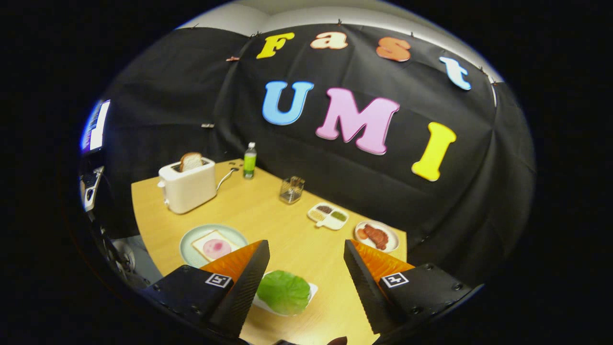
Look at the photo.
I want to know how far the green bottle at (249, 161) is from the camera. In cm, please. Round it. Don't use digits.
Answer: seventy-eight centimetres
I want to know how far the pale green plate at (189, 239) is from the camera. In cm, please. Round it. Don't use digits.
Answer: thirty-one centimetres
I want to know how far the white toaster at (187, 187) is from the camera. In cm, please. Round it. Don't use digits.
Answer: forty-one centimetres
I want to know how far the wooden table at (273, 215) is from the camera. In cm, please. Round it. Don't use digits.
Answer: fifty-nine centimetres
I want to know how far the browned bread slice at (191, 161) is from the camera. In cm, please. Round it. Don't use digits.
Answer: forty-two centimetres
I want to know how far point (351, 190) is from the camera. In cm, please. Round it. Don't use digits.
Answer: seventy-nine centimetres
Depth of the divided sauce dish at (327, 215) from the viewer? In cm, please. Round it. Don't use digits.
Answer: sixty-three centimetres
